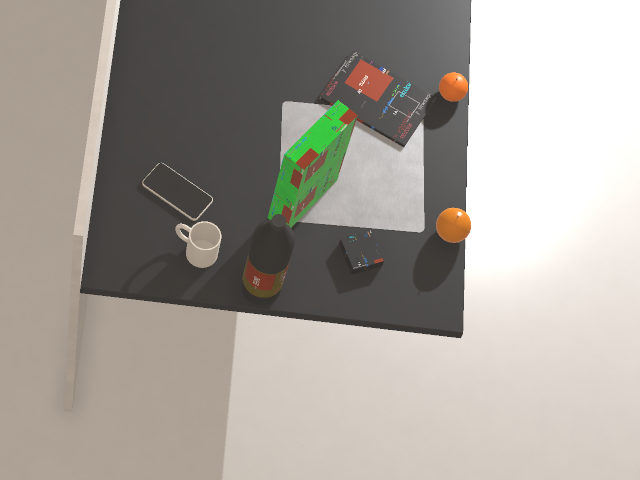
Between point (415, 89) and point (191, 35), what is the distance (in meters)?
0.537

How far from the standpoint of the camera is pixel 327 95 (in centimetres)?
405.5

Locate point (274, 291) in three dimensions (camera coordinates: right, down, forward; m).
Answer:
(-0.097, 0.110, 3.747)

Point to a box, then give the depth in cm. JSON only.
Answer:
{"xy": [312, 164], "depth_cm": 366.5}

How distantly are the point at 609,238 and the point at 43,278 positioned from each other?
1.539 meters

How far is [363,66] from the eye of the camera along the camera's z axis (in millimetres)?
4107

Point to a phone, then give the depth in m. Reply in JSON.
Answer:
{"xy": [177, 191], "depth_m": 3.883}

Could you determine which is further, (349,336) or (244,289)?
(349,336)

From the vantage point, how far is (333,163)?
382.2 cm

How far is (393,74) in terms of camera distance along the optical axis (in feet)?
13.480

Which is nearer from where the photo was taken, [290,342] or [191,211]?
[191,211]

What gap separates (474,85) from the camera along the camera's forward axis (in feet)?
16.337

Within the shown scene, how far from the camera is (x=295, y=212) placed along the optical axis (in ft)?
12.555

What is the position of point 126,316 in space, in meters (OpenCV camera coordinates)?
(-0.496, 0.196, 4.492)

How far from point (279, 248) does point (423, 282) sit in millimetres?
439

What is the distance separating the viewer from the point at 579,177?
192.50 inches

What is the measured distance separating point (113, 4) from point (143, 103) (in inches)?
11.24

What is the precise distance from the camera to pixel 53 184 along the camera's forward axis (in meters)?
4.636

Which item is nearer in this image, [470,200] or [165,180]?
[165,180]
